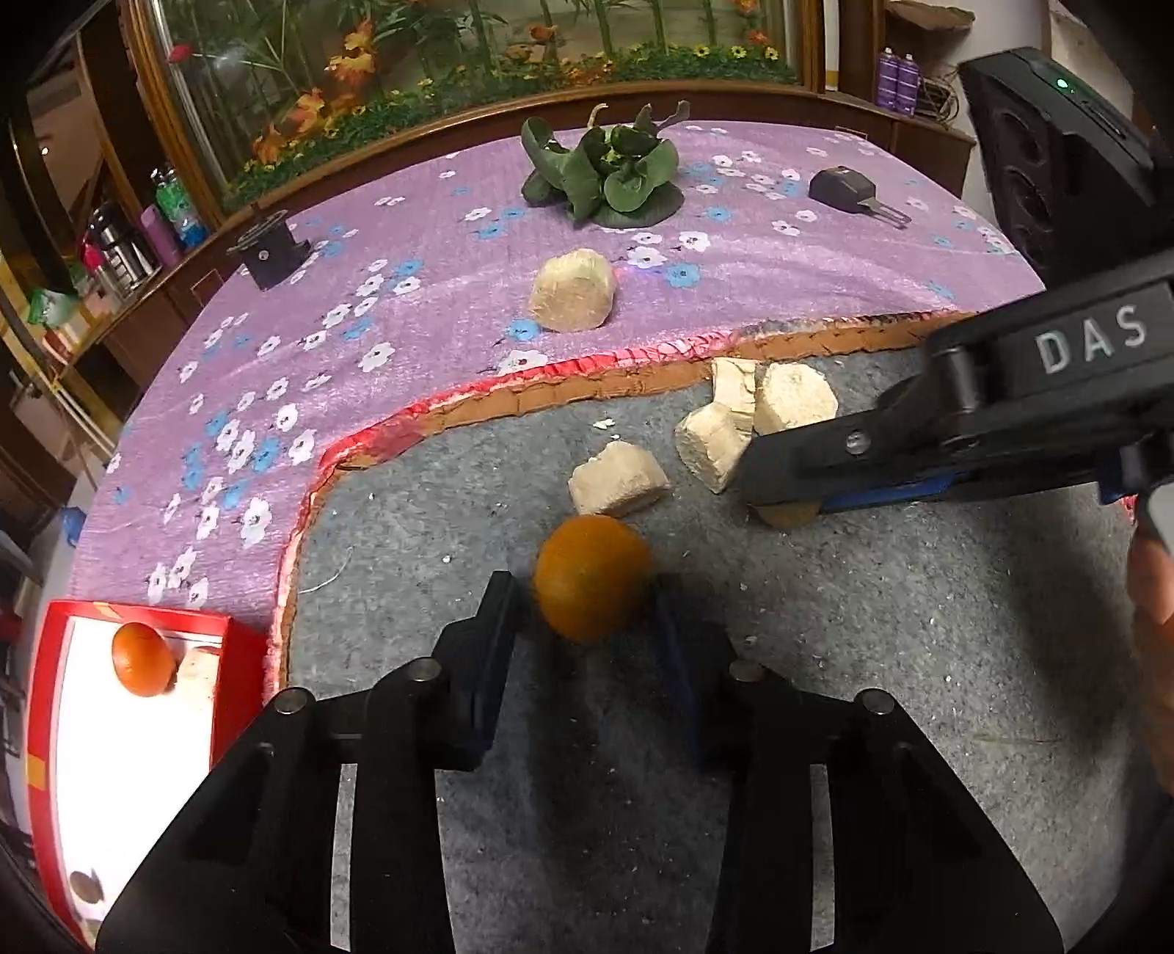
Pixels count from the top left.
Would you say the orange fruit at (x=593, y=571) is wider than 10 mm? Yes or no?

yes

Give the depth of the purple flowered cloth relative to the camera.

about 256 mm

